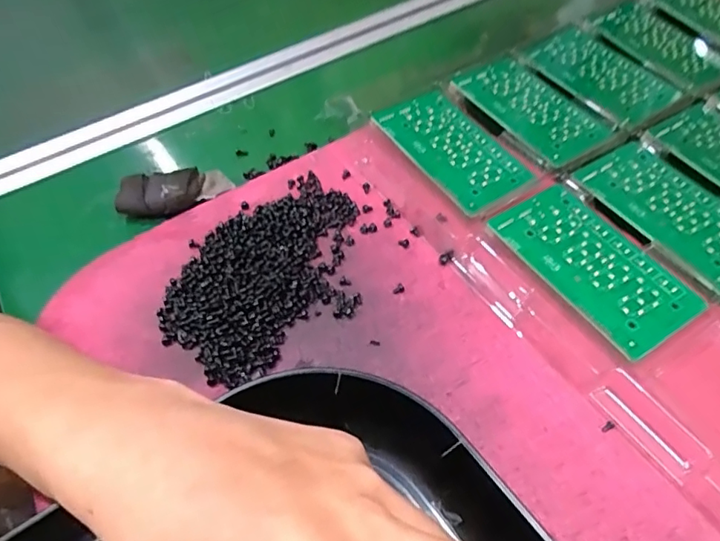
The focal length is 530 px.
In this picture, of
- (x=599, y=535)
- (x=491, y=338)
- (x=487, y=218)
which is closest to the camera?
(x=599, y=535)

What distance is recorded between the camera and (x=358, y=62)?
0.434 metres

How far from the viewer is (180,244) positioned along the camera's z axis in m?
0.322

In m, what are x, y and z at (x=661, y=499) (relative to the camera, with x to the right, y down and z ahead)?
(0.128, 0.097, 0.226)

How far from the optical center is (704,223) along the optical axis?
306 millimetres

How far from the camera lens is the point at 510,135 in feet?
1.159

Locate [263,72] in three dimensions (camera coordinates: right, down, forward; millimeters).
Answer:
(-80, -165, 444)

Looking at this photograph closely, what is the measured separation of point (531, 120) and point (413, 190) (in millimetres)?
100

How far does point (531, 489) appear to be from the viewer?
0.232m

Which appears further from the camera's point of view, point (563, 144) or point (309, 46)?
point (309, 46)

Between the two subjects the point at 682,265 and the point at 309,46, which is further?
the point at 309,46

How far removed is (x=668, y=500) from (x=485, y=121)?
0.803ft

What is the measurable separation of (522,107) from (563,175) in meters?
0.068

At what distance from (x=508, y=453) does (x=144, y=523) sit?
15.5 cm

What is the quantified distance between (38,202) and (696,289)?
0.418m

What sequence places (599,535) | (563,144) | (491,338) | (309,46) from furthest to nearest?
(309,46) > (563,144) > (491,338) > (599,535)

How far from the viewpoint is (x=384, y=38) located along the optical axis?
1.562 ft

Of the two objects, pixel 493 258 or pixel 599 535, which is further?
pixel 493 258

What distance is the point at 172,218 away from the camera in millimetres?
339

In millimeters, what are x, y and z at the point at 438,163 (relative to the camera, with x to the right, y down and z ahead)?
(50, -68, 339)

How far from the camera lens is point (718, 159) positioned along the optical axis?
335mm

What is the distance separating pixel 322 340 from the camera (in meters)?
0.279

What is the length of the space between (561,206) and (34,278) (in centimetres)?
32.5
